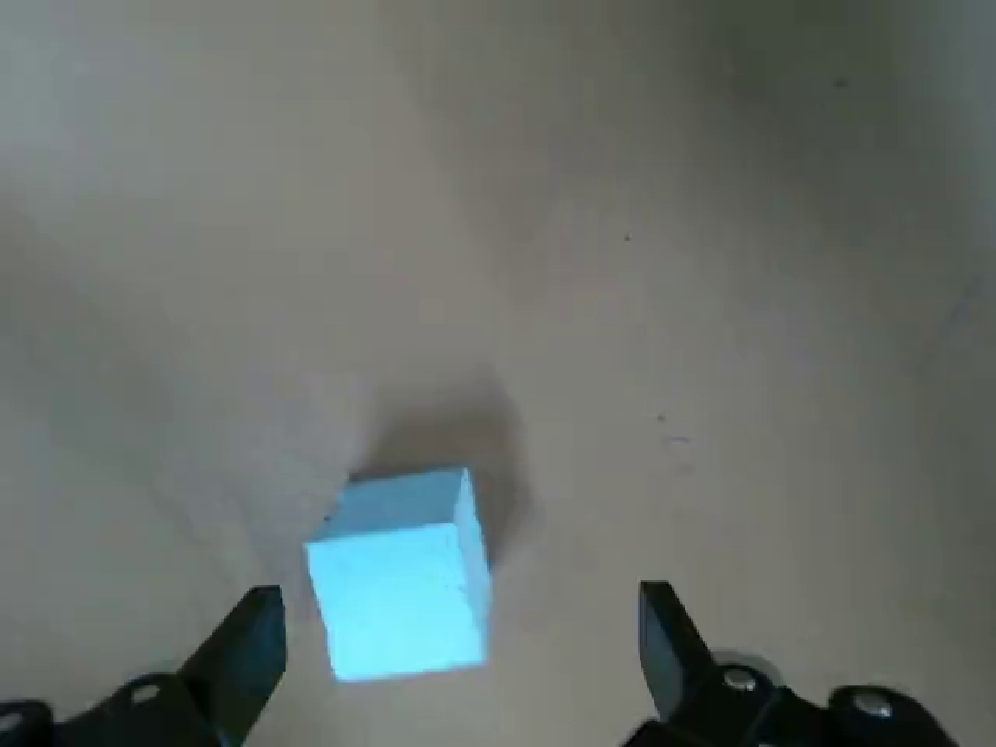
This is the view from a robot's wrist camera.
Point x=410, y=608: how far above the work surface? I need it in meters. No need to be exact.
Point x=410, y=608 is 0.06 metres above the work surface.
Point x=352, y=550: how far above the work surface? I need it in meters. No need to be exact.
Measured up from the work surface, point x=352, y=550 is at 0.05 metres.
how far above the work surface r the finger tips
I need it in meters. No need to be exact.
The fingertips are 0.12 metres off the work surface.
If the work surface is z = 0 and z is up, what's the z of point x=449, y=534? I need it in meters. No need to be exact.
Relative to the work surface, the height of point x=449, y=534 is 0.06 metres.
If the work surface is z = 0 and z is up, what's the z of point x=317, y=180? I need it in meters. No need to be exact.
Measured up from the work surface, point x=317, y=180 is at 0.00 metres.
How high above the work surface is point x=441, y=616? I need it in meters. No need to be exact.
Point x=441, y=616 is 0.06 metres above the work surface.
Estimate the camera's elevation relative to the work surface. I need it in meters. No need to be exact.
The lens's height over the work surface is 0.26 metres.
